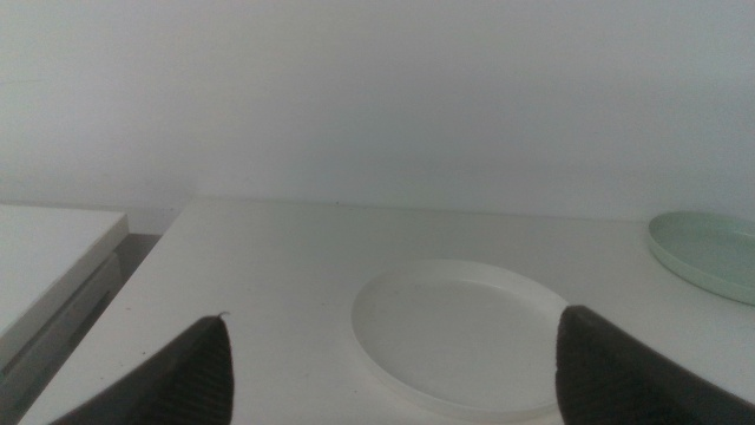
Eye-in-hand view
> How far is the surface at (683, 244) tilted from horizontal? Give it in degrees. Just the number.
2
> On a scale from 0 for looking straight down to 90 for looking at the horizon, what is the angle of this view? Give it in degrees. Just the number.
65
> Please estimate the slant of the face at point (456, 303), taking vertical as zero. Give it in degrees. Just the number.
89
